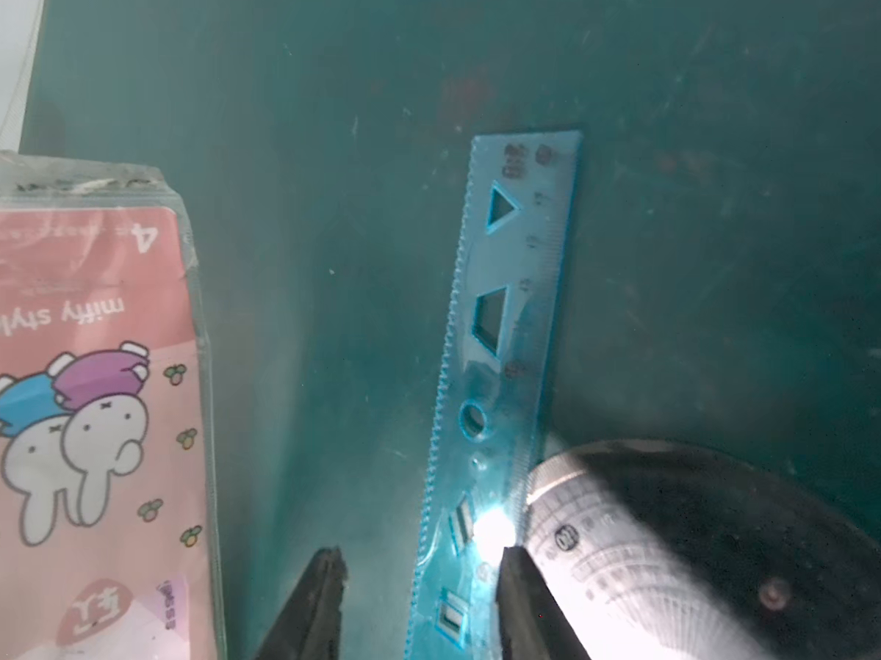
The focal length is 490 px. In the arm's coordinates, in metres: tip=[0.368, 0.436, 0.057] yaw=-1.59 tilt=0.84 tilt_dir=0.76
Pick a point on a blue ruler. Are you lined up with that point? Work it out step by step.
Blue ruler: at (485, 443)
Going straight down, the gripper lands at: (508, 522)
Gap right in the picture ≈ -0.006 m
Gap up in the picture ≈ 0.018 m
Picture right, in the arm's axes = (cos(yaw), sin(yaw)) = (cos(-1.59), sin(-1.59)) = (-0.019, -1.000)
Picture up, in the arm's axes = (-sin(yaw), cos(yaw)) = (1.000, -0.019)
Move = gap right × picture right + gap up × picture up = -0.006 × (-0.019, -1.000) + 0.018 × (1.000, -0.019) = (0.018, 0.006) m
Target = tip + move = (0.368, 0.436) + (0.018, 0.006) = (0.386, 0.442) m
Length of the move = √(0.018² + 0.006²) = 0.019 m
Lined up (within 0.02 m)? 0.019 < 0.02, so yes
